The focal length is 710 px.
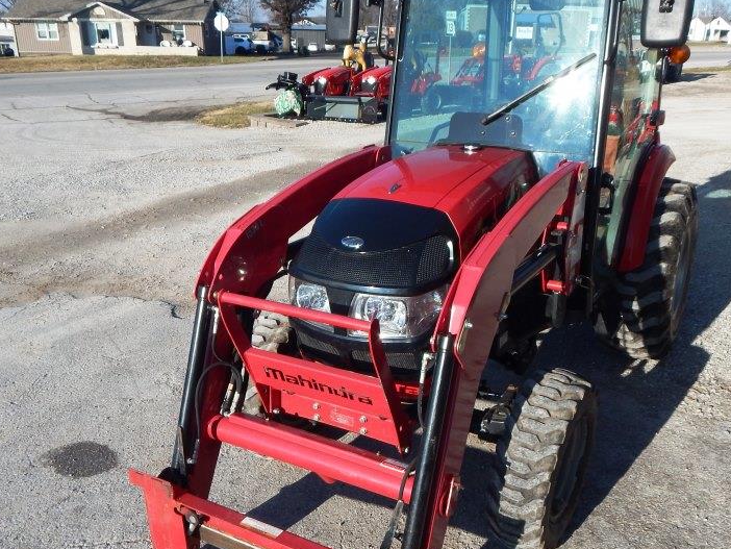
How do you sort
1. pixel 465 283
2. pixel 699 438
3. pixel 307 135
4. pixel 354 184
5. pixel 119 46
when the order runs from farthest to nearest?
pixel 119 46 → pixel 307 135 → pixel 699 438 → pixel 354 184 → pixel 465 283

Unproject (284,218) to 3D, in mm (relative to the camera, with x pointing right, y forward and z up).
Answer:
(-388, 3477, 271)

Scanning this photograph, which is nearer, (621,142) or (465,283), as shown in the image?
(465,283)

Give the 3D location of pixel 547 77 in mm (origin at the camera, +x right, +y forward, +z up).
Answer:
(937, 3653, 1013)

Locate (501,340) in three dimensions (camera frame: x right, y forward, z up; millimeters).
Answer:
(658, 3401, -317)

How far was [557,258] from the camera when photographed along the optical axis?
11.4ft

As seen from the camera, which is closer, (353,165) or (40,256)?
(353,165)

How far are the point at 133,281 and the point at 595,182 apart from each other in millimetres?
4290

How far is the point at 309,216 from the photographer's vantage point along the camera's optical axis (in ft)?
11.8

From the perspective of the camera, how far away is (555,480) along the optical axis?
9.47 feet

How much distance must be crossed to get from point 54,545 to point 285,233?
1.75 meters

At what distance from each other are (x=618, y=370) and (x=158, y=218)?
18.4 ft

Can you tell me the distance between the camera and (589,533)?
10.6 feet

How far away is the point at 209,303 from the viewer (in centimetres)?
296

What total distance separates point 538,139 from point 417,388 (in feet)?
5.22

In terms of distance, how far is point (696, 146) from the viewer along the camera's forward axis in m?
13.3

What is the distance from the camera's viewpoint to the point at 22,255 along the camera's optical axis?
7082 mm

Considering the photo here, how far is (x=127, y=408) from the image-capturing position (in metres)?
4.30

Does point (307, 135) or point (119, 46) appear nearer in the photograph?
point (307, 135)

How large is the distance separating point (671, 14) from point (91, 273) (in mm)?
5343

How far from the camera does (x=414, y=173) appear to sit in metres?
3.33

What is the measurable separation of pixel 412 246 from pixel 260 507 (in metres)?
1.54

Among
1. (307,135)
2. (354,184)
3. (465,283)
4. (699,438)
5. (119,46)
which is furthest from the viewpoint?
(119,46)
